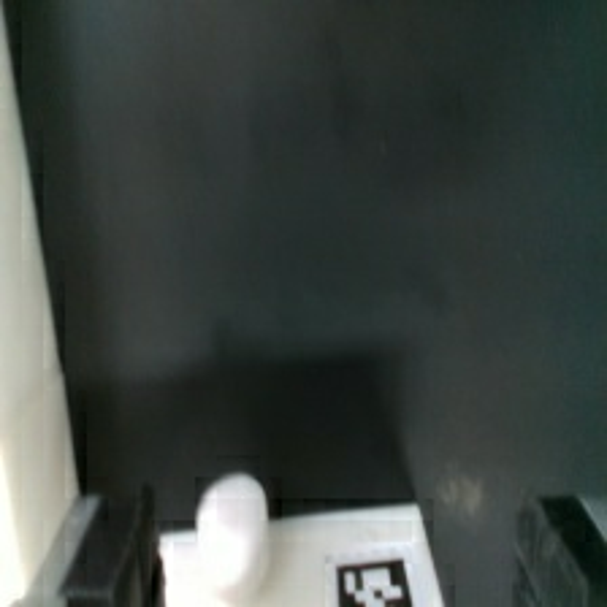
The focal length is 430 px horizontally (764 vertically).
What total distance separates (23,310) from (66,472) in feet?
0.108

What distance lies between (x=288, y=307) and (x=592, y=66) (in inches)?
3.65

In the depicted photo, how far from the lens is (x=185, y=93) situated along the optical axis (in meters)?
0.121

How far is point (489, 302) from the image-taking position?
0.129 metres

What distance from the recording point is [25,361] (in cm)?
12.0

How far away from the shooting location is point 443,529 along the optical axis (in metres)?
0.143

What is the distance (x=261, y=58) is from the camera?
0.390 feet

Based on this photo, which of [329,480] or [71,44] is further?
[329,480]

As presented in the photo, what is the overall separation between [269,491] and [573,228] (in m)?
0.103

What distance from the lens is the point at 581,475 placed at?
139 millimetres

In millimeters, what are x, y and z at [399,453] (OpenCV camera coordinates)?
(30, 28, 138)

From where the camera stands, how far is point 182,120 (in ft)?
0.400

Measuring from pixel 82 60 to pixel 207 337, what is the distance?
56 mm

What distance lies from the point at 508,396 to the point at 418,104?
0.059m

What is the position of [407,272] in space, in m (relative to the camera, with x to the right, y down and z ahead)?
(0.030, -0.004, 0.128)

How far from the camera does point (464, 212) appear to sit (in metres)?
0.125

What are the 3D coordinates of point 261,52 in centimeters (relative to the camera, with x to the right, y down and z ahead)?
(-1.3, -3.8, 11.9)

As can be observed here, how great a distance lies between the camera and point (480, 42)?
117 mm

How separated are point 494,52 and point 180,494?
0.400 ft
